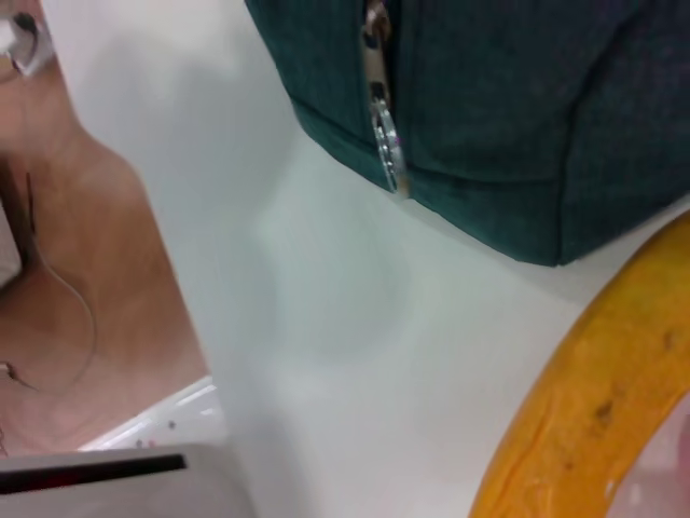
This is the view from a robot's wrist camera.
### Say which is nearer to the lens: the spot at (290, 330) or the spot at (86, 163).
spot at (290, 330)

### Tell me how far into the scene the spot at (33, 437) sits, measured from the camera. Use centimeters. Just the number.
137.2

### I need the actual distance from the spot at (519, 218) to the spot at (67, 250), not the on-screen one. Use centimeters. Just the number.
137.3

